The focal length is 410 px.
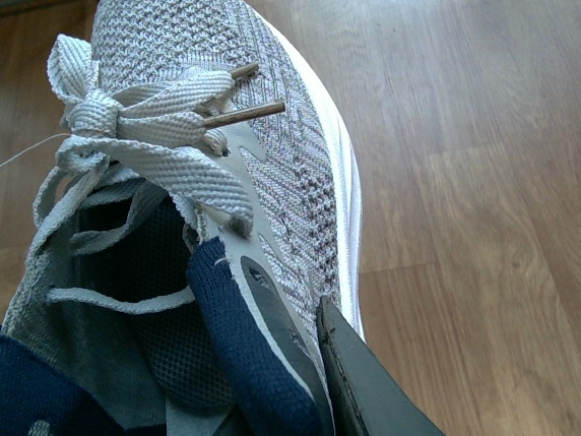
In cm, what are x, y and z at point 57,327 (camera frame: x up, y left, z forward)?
(-3.0, 6.3, 10.7)

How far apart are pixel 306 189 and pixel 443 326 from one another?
0.41 m

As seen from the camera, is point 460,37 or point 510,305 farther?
point 460,37

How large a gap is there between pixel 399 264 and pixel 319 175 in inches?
15.36

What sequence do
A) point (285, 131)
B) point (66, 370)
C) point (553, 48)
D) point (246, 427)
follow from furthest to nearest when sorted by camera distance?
point (553, 48) → point (285, 131) → point (66, 370) → point (246, 427)

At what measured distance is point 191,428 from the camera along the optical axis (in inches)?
4.75

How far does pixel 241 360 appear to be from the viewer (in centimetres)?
6.6

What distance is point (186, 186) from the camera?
0.08 metres

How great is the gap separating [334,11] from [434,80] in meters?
0.20

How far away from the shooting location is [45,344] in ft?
0.34

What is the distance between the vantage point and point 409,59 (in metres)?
0.58

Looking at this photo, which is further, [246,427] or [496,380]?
[496,380]

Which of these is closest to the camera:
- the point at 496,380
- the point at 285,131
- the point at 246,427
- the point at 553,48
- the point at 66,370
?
the point at 246,427

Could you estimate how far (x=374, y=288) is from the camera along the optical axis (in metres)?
0.49

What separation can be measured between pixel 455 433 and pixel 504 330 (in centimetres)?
12.5

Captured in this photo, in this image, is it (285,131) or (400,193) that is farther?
(400,193)

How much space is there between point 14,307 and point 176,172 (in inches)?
2.21

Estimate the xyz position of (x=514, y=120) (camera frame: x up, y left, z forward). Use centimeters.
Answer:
(12.9, -29.5, 54.0)

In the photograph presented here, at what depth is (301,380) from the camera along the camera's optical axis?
0.216 feet

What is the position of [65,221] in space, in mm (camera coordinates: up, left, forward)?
(-1, 58, 102)

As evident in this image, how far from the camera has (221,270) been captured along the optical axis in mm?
73

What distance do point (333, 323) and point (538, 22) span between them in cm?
68.3

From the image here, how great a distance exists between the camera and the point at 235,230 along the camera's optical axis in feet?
0.27
